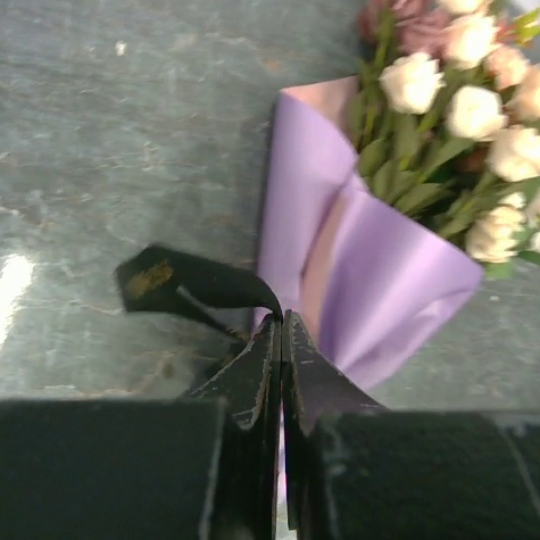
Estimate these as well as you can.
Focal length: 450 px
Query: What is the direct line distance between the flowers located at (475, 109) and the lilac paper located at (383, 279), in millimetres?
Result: around 156 mm
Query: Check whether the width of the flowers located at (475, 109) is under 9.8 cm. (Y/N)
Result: Y
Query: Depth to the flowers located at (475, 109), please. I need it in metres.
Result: around 0.343 m
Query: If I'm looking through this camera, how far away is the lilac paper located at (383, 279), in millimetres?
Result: around 311 mm
